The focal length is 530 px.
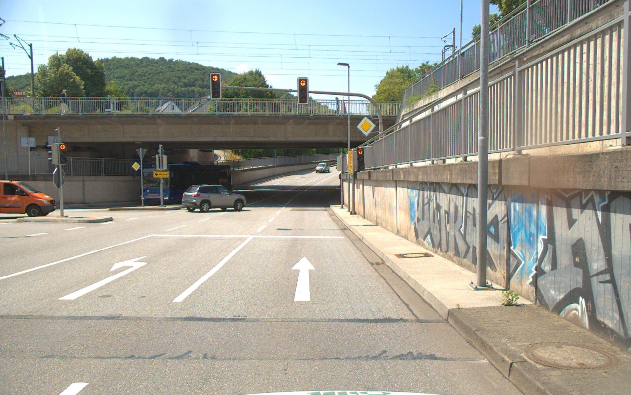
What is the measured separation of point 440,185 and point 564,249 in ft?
17.6

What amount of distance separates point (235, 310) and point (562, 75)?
475 centimetres

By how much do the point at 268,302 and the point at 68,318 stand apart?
2.46 meters

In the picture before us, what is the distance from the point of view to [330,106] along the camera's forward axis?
44685 mm

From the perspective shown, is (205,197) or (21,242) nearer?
(21,242)

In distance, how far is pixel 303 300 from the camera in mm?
7485

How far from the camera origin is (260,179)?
7988cm

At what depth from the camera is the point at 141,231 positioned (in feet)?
61.3

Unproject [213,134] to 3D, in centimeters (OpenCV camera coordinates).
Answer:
(-854, -453, 4214)

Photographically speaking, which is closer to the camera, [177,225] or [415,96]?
[177,225]

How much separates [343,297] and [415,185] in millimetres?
6530

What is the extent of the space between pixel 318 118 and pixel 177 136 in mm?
11191

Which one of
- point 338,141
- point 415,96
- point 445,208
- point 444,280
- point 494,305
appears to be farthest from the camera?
point 338,141

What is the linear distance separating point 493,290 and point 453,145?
376 cm

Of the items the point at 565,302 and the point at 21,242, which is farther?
the point at 21,242

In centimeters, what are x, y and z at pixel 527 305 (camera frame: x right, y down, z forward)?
(245, 125, 628)

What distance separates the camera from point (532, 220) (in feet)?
21.8

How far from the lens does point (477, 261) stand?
8619 millimetres

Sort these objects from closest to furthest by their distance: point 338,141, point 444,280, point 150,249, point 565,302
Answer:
point 565,302
point 444,280
point 150,249
point 338,141

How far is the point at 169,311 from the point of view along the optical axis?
6.64 metres

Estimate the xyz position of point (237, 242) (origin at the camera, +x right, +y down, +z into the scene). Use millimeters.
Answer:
(-2401, 1328, 15314)

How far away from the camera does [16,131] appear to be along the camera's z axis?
3907cm

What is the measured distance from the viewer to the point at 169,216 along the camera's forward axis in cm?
2885
